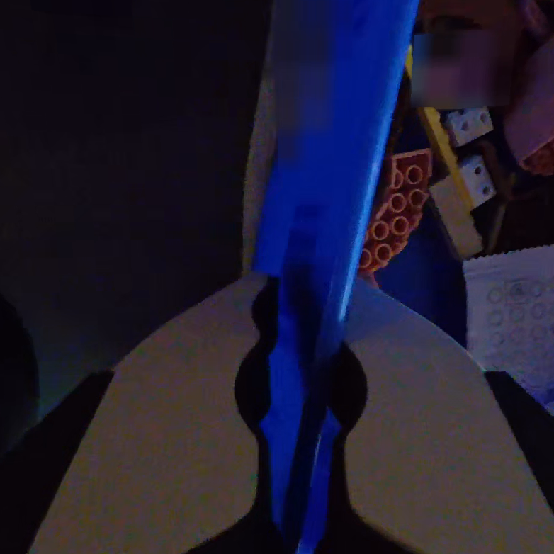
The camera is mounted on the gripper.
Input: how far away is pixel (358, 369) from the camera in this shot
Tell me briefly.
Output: 9.4 centimetres.
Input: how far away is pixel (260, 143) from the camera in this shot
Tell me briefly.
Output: 19.9 centimetres.
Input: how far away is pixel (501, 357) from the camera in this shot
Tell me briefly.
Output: 22.0 centimetres.
